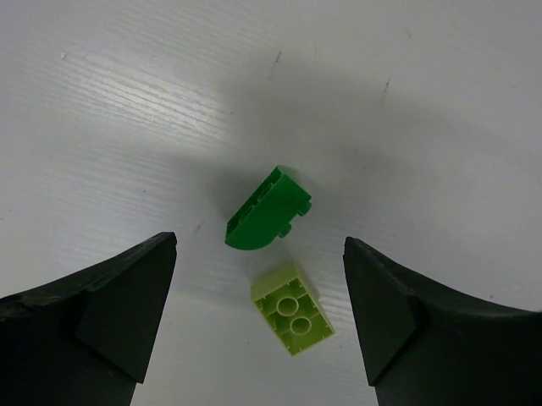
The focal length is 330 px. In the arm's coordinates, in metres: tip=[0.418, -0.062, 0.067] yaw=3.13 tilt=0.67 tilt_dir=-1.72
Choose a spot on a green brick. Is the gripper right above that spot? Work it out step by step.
Green brick: at (284, 299)
Where the gripper would land: (254, 228)
Error right in the image ≈ 0.019 m
Error up in the image ≈ -0.049 m
Image right, in the arm's axes = (cos(yaw), sin(yaw)) = (cos(3.13), sin(3.13)) = (-1.000, 0.012)
Image up, in the arm's axes = (-sin(yaw), cos(yaw)) = (-0.012, -1.000)
Move = error right × image right + error up × image up = 0.019 × (-1.000, 0.012) + (-0.049) × (-0.012, -1.000) = (-0.018, 0.049) m
Goal = tip + move = (0.418, -0.062) + (-0.018, 0.049) = (0.400, -0.013) m
Distance to move = √((-0.018)² + 0.049²) = 0.052 m
Lined up (within 0.02 m)? 0.052 ≥ 0.02, so no
